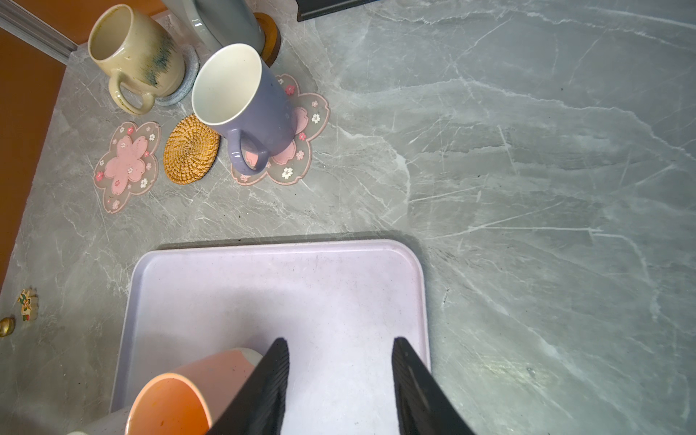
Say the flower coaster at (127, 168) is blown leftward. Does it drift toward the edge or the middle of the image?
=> The edge.
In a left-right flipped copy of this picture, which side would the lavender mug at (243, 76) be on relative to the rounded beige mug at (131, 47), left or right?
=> Left.
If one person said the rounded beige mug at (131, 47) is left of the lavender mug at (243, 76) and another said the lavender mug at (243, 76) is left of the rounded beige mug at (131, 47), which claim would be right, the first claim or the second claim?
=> The first claim.
